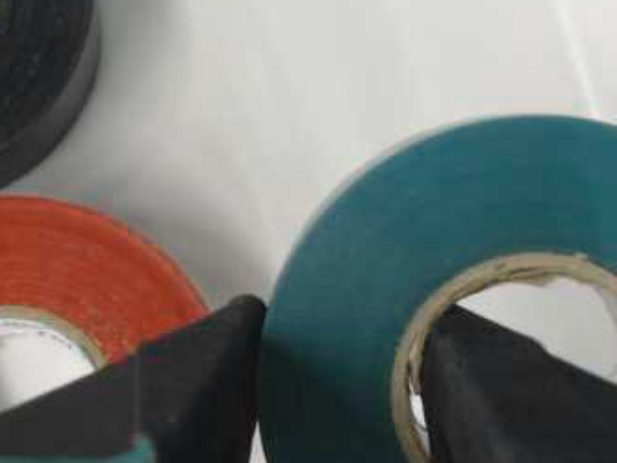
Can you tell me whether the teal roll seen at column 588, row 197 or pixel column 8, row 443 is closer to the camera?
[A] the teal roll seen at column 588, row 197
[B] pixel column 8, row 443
B
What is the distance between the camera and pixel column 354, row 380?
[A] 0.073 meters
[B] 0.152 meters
B
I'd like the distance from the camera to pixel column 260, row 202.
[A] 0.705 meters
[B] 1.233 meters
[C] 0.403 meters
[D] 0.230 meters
D
